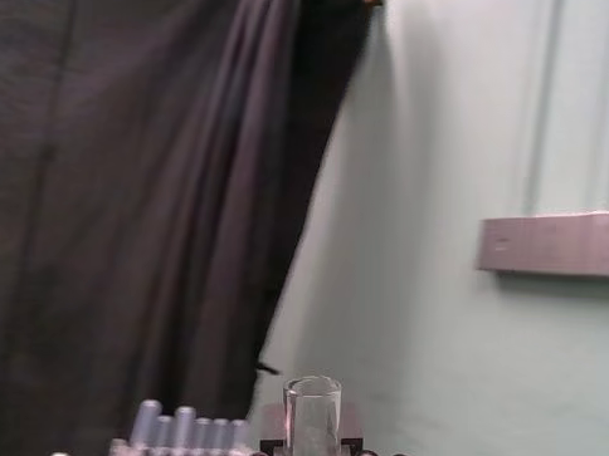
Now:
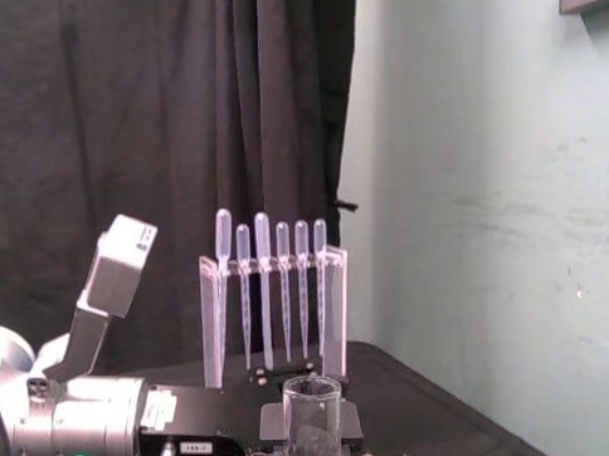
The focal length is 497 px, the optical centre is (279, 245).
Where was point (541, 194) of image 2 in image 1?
[444, 414]
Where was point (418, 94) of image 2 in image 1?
[353, 286]
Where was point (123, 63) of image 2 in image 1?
[91, 191]
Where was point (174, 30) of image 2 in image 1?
[147, 174]
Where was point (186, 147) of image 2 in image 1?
[129, 282]
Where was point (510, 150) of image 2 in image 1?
[423, 365]
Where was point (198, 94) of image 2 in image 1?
[153, 237]
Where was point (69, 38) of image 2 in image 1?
[47, 156]
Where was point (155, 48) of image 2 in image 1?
[125, 185]
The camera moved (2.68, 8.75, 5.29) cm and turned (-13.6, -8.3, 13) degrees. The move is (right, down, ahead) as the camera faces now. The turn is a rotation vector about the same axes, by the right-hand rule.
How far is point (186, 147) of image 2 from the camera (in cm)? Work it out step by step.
In image 1: (129, 282)
Lens distortion: small
Without the rotation = (129, 282) rotated by (13.6, 8.3, -13) degrees = (203, 189)
Shift in y = 189 − 147 = 42 px
Pixels from centre = 189 − 245 = -56 px
Depth = (focal length × move down − pixels from centre × move ahead) / shift = (497 × 8.75 − (-56) × 5.29) / 42 = (4348.75 − (-296.24)) / 42 = 4644.99 / 42 = 110.6 cm
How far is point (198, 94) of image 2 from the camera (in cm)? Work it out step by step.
In image 1: (153, 237)
Lens distortion: small
Without the rotation = (153, 237) rotated by (13.6, 8.3, -13) degrees = (213, 140)
Shift in y = 140 − 94 = 46 px
Pixels from centre = 140 − 245 = -105 px
Depth = (focal length × move down − pixels from centre × move ahead) / shift = (497 × 8.75 − (-105) × 5.29) / 46 = (4348.75 − (-555.45)) / 46 = 4904.2 / 46 = 106.6 cm
